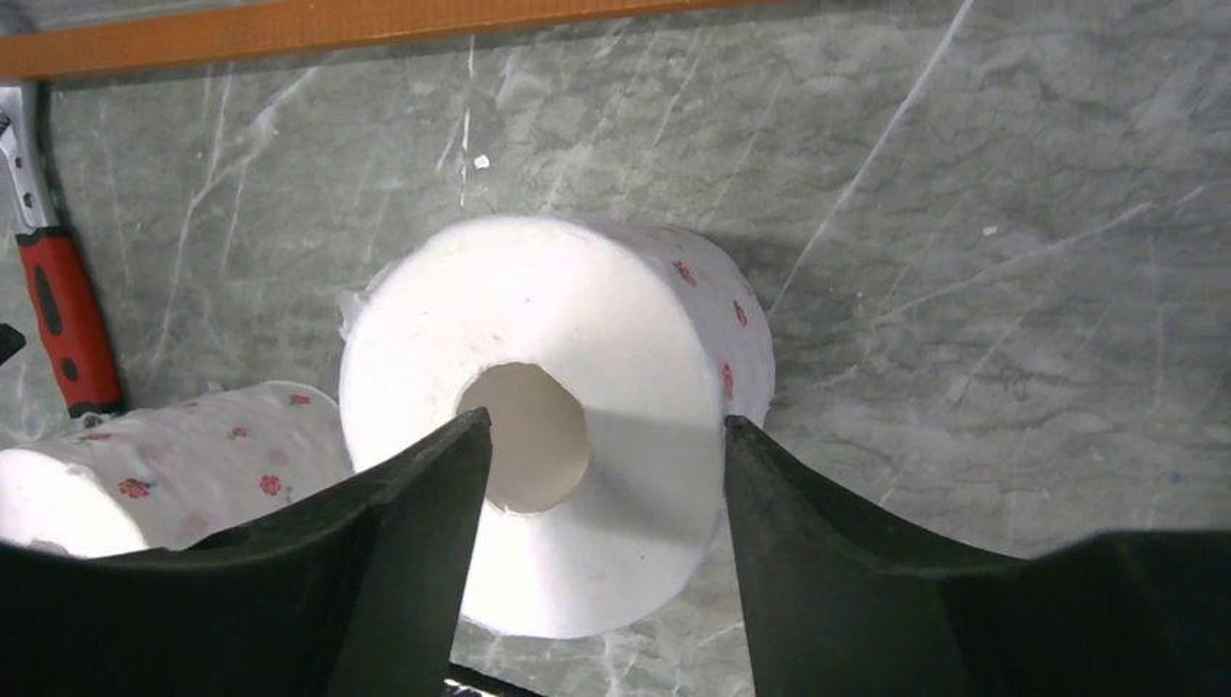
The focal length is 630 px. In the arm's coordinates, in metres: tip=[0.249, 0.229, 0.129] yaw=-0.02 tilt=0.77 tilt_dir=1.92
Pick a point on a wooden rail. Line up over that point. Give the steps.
Wooden rail: pixel (142, 35)
Spot straight below the gripper: (605, 422)
Gap right in the image ≈ -0.261 m
Gap up in the image ≈ 0.137 m
Image right, in the arm's axes = (cos(yaw), sin(yaw)) = (cos(-0.02), sin(-0.02)) = (1.000, -0.020)
Image up, in the arm's axes = (-sin(yaw), cos(yaw)) = (0.020, 1.000)
Move = gap right · image right + gap up · image up = -0.261 · (1.000, -0.020) + 0.137 · (0.020, 1.000) = (-0.258, 0.142) m
Goal = tip + move = (0.249, 0.229) + (-0.258, 0.142) = (-0.009, 0.371) m
Length of the move = √((-0.258)² + 0.142²) = 0.294 m
Already lined up (within 0.02 m)? 0.294 ≥ 0.02, so no
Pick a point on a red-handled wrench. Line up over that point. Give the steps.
Red-handled wrench: pixel (74, 341)
Spot straight below the gripper: (605, 422)
Gap right in the image ≈ -0.360 m
Gap up in the image ≈ -0.013 m (measured in the arm's xy plane; from this camera angle, the point appears above the landing spot)
Image right, in the arm's axes = (cos(yaw), sin(yaw)) = (cos(-0.02), sin(-0.02)) = (1.000, -0.020)
Image up, in the arm's axes = (-sin(yaw), cos(yaw)) = (0.020, 1.000)
Move = gap right · image right + gap up · image up = -0.360 · (1.000, -0.020) + (-0.013) · (0.020, 1.000) = (-0.360, -0.006) m
Goal = tip + move = (0.249, 0.229) + (-0.360, -0.006) = (-0.111, 0.223) m
Length of the move = √((-0.360)² + (-0.006)²) = 0.360 m
Already lined up (within 0.02 m)? 0.360 ≥ 0.02, so no
